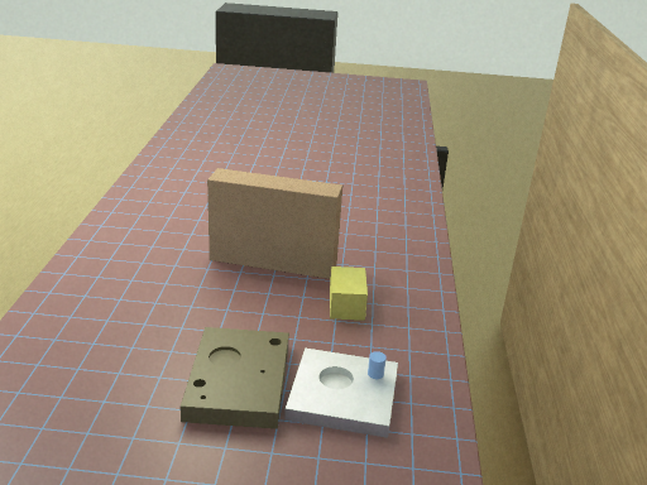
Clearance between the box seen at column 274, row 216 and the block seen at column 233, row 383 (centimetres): 17.8
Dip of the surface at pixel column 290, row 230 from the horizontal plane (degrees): 90
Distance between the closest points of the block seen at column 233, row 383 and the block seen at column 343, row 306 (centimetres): 8.7
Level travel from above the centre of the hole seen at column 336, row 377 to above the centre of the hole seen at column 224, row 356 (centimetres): 13.8
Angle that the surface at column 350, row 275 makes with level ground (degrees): 0
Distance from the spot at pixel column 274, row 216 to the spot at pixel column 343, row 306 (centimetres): 17.3
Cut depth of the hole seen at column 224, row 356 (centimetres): 0.5
